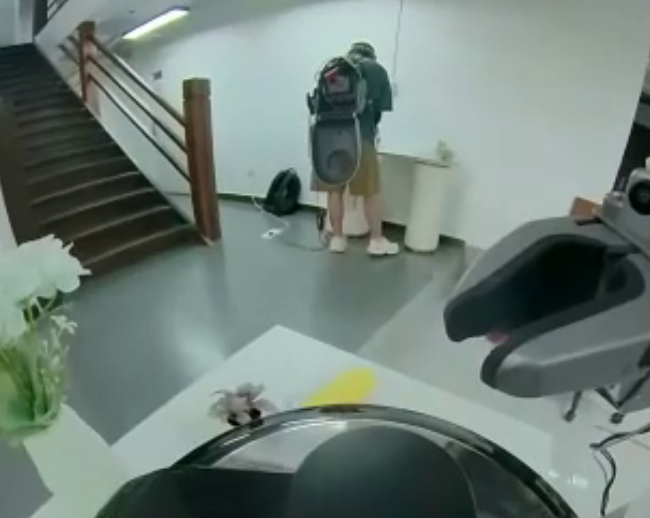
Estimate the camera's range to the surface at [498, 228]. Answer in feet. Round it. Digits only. 9
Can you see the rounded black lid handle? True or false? True.
